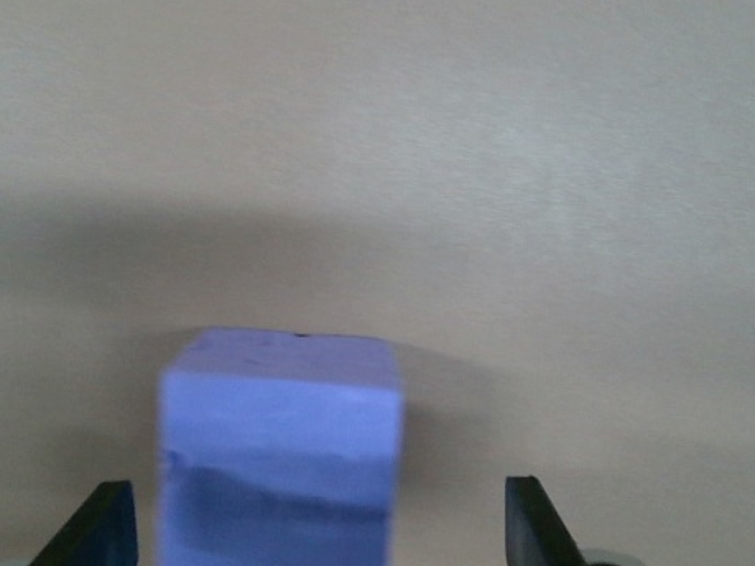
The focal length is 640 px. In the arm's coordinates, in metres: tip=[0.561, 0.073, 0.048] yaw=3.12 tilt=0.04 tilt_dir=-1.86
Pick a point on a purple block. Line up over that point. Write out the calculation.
Purple block: at (282, 425)
Going straight down, the gripper lands at: (322, 487)
Offset right in the image ≈ -0.008 m
Offset up in the image ≈ 0.020 m
Image right, in the arm's axes = (cos(yaw), sin(yaw)) = (cos(3.12), sin(3.12)) = (-1.000, 0.022)
Image up, in the arm's axes = (-sin(yaw), cos(yaw)) = (-0.022, -1.000)
Move = offset right × image right + offset up × image up = -0.008 × (-1.000, 0.022) + 0.020 × (-0.022, -1.000) = (0.008, -0.020) m
Target = tip + move = (0.561, 0.073) + (0.008, -0.020) = (0.569, 0.053) m
Distance to move = √(0.008² + (-0.020)²) = 0.022 m
Already lined up (within 0.02 m)? 0.022 ≥ 0.02, so no
